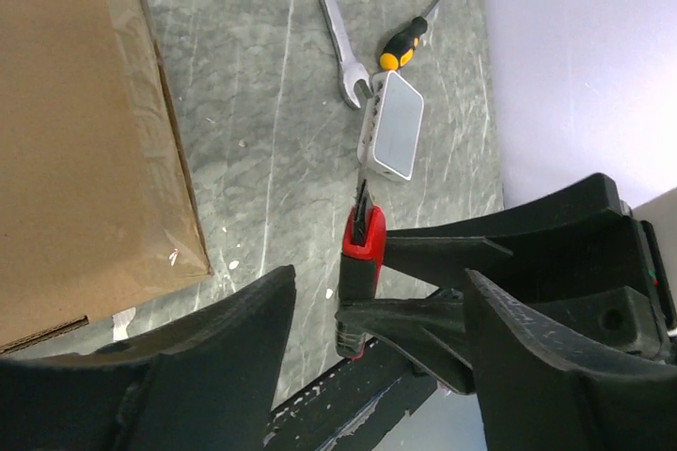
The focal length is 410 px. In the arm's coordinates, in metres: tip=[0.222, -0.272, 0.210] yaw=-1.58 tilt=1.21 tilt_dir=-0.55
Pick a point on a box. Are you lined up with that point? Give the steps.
Box: pixel (101, 241)
Going straight down, the gripper lands at: (194, 262)
Offset right in the picture ≈ -0.046 m
Offset up in the picture ≈ 0.011 m
Picture right, in the arm's axes = (cos(yaw), sin(yaw)) = (cos(-1.58), sin(-1.58)) = (-0.009, -1.000)
Picture up, in the arm's axes = (-sin(yaw), cos(yaw)) = (1.000, -0.009)
Move = offset right × picture right + offset up × picture up = -0.046 × (-0.009, -1.000) + 0.011 × (1.000, -0.009) = (0.011, 0.046) m
Target = tip + move = (0.222, -0.272) + (0.011, 0.046) = (0.233, -0.226) m
Length of the move = √(0.011² + 0.046²) = 0.047 m
Lined up (within 0.02 m)? 0.047 ≥ 0.02, so no
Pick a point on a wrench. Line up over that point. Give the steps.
Wrench: pixel (353, 74)
Going straight down, the gripper lands at: (194, 262)
Offset right in the picture ≈ 0.175 m
Offset up in the picture ≈ 0.181 m
Picture right, in the arm's axes = (cos(yaw), sin(yaw)) = (cos(-1.58), sin(-1.58)) = (-0.009, -1.000)
Picture up, in the arm's axes = (-sin(yaw), cos(yaw)) = (1.000, -0.009)
Move = offset right × picture right + offset up × picture up = 0.175 × (-0.009, -1.000) + 0.181 × (1.000, -0.009) = (0.179, -0.177) m
Target = tip + move = (0.222, -0.272) + (0.179, -0.177) = (0.401, -0.449) m
Length of the move = √(0.179² + (-0.177)²) = 0.252 m
Lined up before the move (within 0.02 m)? 0.252 ≥ 0.02, so no
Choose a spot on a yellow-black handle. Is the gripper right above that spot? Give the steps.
Yellow-black handle: pixel (402, 44)
Going straight down, the gripper lands at: (194, 262)
Offset right in the picture ≈ 0.228 m
Offset up in the picture ≈ 0.227 m
Picture right, in the arm's axes = (cos(yaw), sin(yaw)) = (cos(-1.58), sin(-1.58)) = (-0.009, -1.000)
Picture up, in the arm's axes = (-sin(yaw), cos(yaw)) = (1.000, -0.009)
Move = offset right × picture right + offset up × picture up = 0.228 × (-0.009, -1.000) + 0.227 × (1.000, -0.009) = (0.225, -0.230) m
Target = tip + move = (0.222, -0.272) + (0.225, -0.230) = (0.447, -0.502) m
Length of the move = √(0.225² + (-0.230)²) = 0.322 m
Lined up (within 0.02 m)? 0.322 ≥ 0.02, so no
